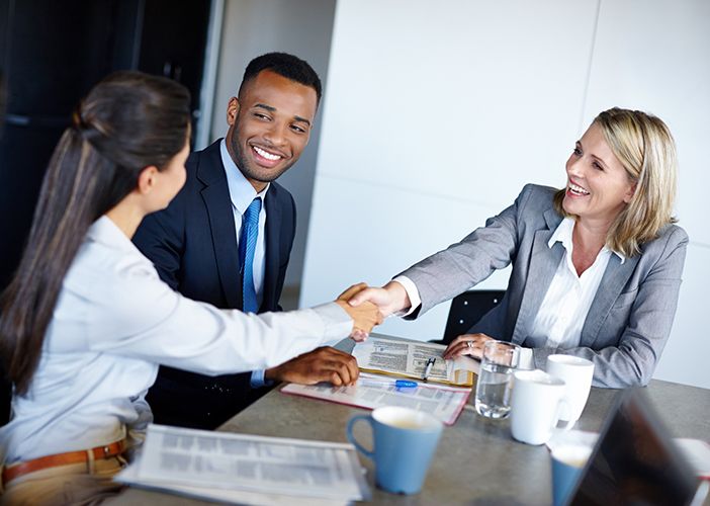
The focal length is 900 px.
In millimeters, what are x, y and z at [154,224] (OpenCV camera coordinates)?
(-465, -67, 2086)

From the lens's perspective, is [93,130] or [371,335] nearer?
[93,130]

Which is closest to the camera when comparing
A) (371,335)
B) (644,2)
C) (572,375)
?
(572,375)

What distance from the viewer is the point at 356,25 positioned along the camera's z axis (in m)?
3.78

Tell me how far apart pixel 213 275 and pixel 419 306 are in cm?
50

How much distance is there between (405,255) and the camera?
3836 mm

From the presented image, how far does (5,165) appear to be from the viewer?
412 centimetres

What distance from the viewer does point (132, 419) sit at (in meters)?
1.49

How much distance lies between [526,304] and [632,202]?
358mm

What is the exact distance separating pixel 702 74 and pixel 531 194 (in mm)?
1568

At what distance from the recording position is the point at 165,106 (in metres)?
1.42

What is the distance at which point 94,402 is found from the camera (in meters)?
1.41

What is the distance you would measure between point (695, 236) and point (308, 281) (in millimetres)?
1615

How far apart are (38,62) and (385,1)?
165cm

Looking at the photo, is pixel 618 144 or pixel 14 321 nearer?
pixel 14 321

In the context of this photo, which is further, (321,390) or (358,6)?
(358,6)

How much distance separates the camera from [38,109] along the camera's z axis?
4262mm

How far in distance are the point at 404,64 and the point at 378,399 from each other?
2382mm

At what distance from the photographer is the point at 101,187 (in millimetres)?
1369

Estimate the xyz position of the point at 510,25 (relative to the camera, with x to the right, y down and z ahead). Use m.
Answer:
(0.63, -0.92, 3.67)

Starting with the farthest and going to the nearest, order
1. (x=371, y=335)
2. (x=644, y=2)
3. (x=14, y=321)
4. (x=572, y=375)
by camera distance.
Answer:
1. (x=644, y=2)
2. (x=371, y=335)
3. (x=572, y=375)
4. (x=14, y=321)

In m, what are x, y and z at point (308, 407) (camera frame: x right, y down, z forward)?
(-0.08, 0.27, 1.55)

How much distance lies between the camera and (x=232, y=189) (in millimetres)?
2277
